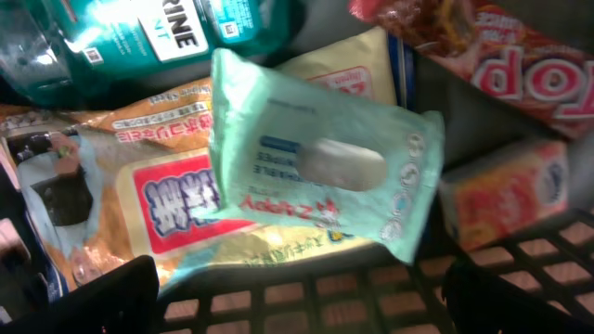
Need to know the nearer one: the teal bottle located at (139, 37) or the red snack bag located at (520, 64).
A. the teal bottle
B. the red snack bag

A

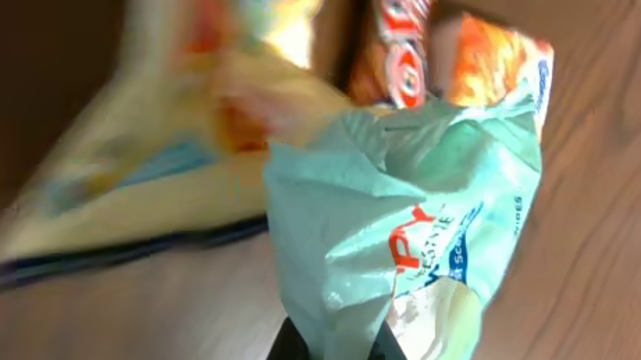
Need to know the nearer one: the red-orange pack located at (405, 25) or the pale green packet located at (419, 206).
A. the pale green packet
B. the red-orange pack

A

